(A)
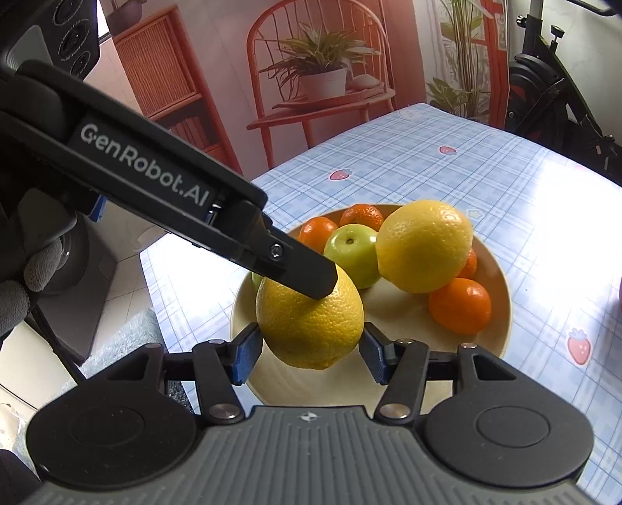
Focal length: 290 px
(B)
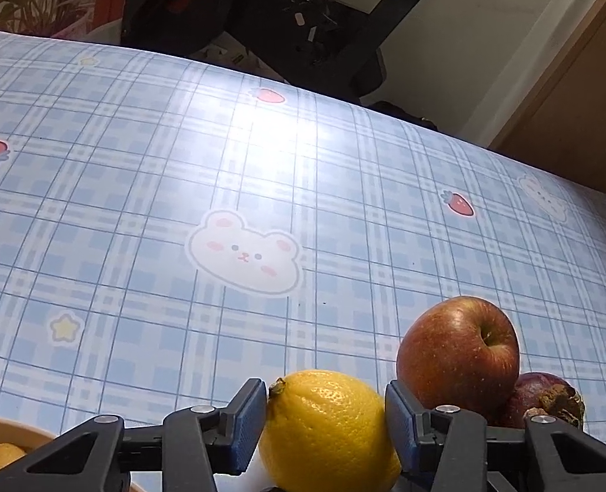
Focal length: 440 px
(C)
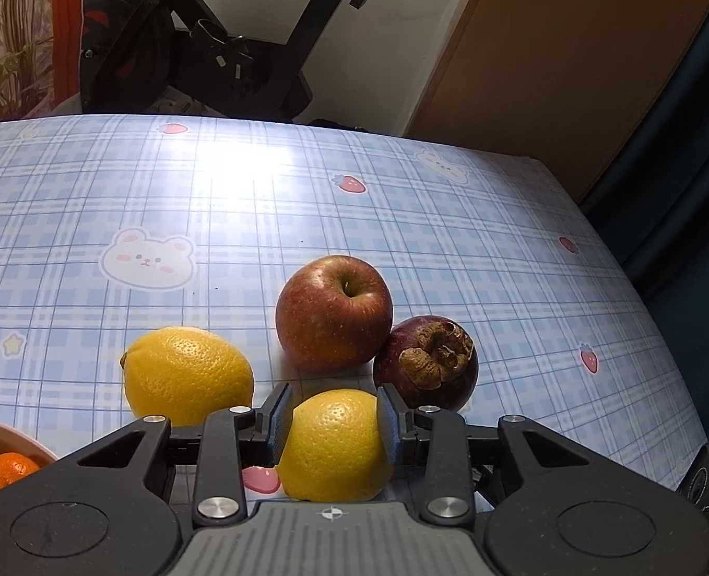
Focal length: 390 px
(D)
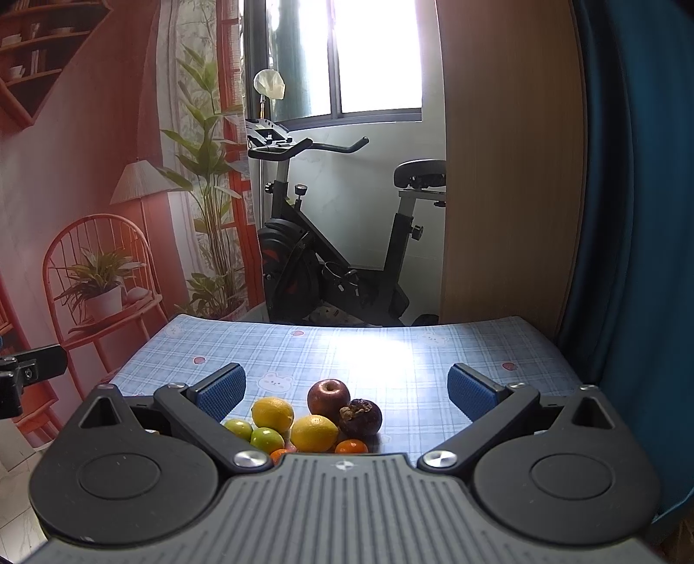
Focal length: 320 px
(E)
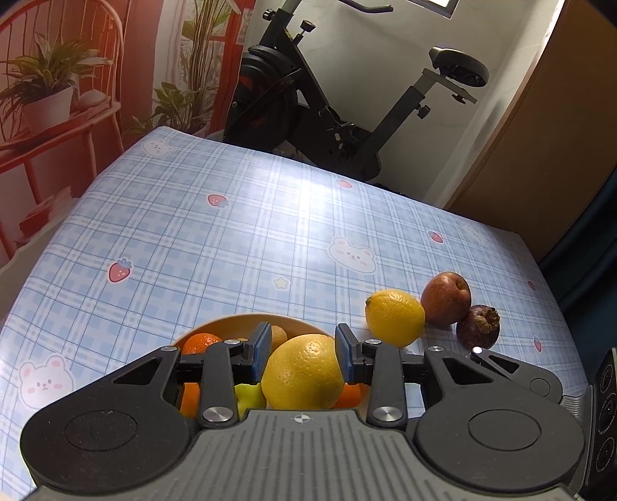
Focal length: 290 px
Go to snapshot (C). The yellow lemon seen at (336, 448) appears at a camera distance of 0.135m.
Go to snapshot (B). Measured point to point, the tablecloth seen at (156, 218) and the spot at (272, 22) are 0.831m apart.
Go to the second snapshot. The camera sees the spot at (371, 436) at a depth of 0.134m.
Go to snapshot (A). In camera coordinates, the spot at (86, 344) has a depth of 0.890m.
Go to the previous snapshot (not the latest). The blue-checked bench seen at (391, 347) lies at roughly 0.628m from the camera.
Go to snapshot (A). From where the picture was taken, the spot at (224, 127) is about 0.756m away.
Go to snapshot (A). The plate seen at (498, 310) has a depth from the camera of 0.151m.
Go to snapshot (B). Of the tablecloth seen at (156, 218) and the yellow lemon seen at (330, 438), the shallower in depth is the yellow lemon.
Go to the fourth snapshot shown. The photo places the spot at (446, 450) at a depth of 0.060m.
